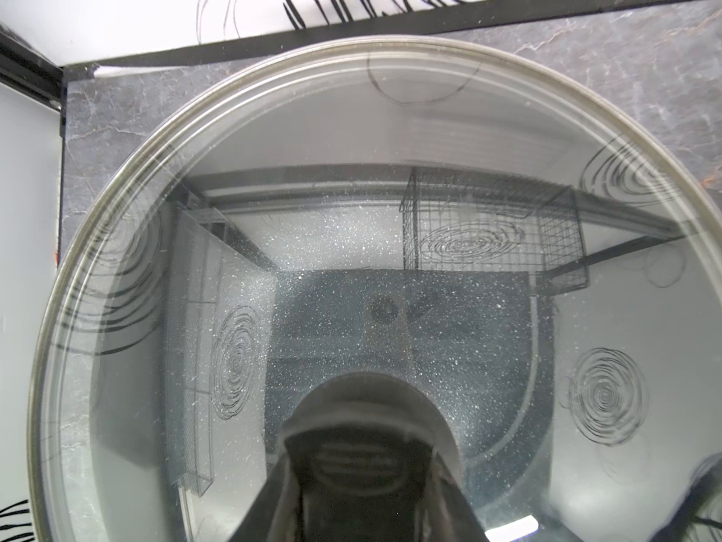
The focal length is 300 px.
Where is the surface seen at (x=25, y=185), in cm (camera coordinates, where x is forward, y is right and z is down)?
(31.2, -34.7, -8.2)

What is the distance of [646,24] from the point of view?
0.692 feet

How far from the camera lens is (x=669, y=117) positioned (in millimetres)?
205

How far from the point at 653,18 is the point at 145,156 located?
328mm

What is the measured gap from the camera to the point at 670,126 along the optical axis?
0.20 m

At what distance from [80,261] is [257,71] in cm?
11.2

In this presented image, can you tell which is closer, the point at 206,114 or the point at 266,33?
the point at 206,114

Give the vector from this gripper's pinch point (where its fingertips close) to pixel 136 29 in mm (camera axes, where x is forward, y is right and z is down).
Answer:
(186, -207, -260)

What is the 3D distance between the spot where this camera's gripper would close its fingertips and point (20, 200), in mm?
425

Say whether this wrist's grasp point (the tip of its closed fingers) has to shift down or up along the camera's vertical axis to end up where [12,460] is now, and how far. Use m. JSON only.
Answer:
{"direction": "down", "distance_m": 0.125}

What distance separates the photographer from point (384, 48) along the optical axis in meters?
0.13

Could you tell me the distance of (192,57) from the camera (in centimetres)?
29.2

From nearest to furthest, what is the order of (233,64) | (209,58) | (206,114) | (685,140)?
(206,114), (685,140), (233,64), (209,58)

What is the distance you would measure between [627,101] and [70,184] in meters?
0.47

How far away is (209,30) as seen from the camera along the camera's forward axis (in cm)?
27.9

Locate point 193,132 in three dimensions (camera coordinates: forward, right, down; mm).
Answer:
(140, -77, -60)

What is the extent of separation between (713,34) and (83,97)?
50.5 cm

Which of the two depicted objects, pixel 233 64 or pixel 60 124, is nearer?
pixel 233 64

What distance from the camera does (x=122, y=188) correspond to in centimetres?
13.8

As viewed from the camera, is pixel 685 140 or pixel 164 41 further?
pixel 164 41

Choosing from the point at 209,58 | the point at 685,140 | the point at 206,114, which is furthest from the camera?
the point at 209,58

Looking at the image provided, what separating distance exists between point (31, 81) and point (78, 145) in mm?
92

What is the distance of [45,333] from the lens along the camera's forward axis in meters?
0.13

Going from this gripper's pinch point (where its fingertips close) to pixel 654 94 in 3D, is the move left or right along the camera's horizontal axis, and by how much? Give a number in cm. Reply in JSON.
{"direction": "right", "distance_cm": 20.0}

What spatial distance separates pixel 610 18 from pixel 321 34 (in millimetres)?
220

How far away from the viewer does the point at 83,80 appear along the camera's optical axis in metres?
0.29

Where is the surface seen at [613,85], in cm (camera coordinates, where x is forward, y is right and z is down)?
(21.2, 17.6, -12.1)
